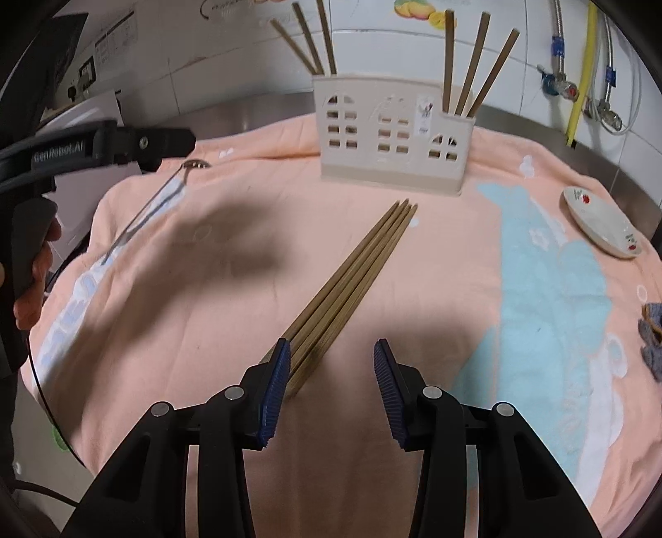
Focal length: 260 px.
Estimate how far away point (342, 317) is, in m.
0.179
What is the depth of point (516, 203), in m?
0.283
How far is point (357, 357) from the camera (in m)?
0.160
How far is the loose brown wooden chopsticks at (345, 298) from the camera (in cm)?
20.1
